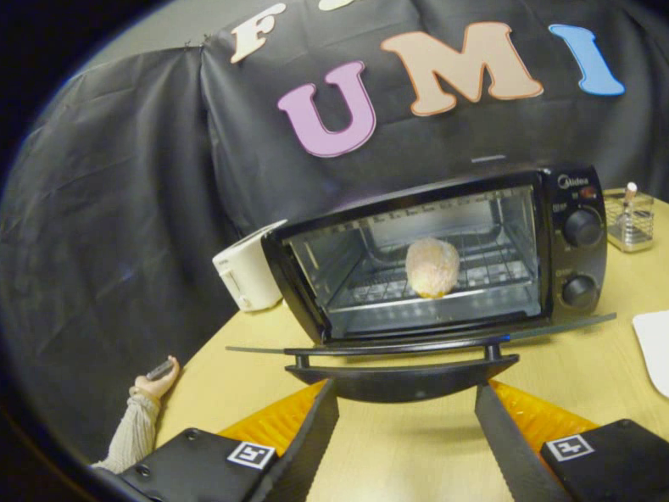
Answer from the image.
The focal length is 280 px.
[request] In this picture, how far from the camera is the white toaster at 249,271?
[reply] 584mm.
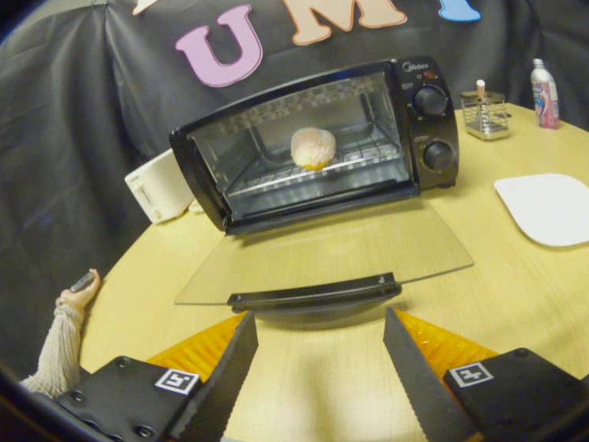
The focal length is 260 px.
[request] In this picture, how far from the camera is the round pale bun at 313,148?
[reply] 308mm.
